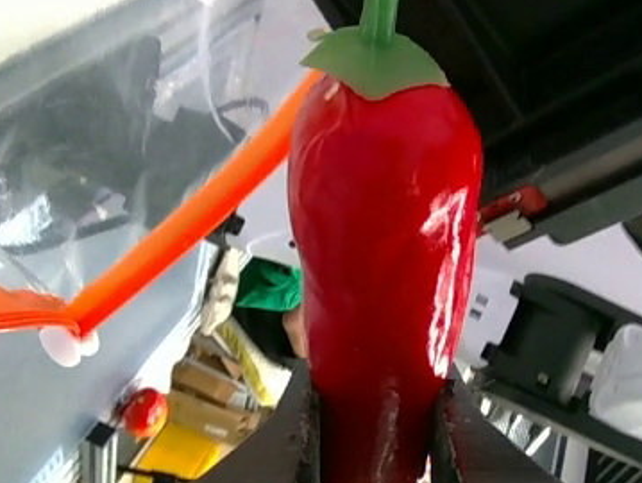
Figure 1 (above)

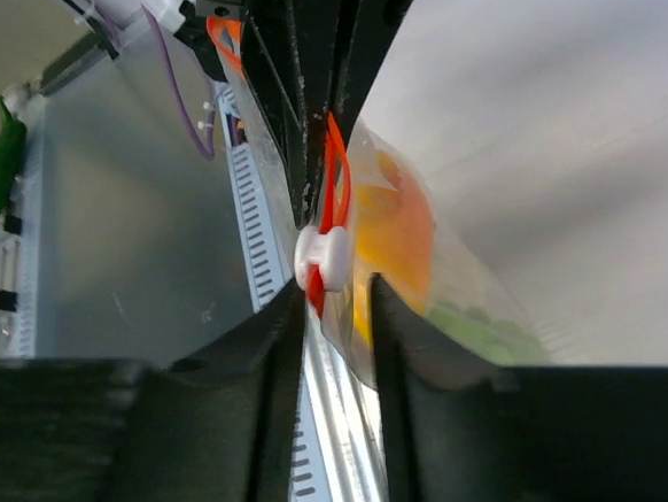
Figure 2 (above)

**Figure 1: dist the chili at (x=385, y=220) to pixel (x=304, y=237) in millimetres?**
14

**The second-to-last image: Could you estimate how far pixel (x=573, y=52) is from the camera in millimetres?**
138

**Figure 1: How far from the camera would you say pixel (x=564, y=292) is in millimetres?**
413

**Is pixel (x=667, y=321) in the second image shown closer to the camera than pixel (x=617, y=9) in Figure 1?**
No

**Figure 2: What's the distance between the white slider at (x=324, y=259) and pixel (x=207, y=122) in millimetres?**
481

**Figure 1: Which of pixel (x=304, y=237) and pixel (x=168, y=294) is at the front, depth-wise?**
pixel (x=304, y=237)

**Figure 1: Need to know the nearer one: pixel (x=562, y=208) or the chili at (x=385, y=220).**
chili at (x=385, y=220)

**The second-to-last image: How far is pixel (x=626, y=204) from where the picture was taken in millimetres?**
145

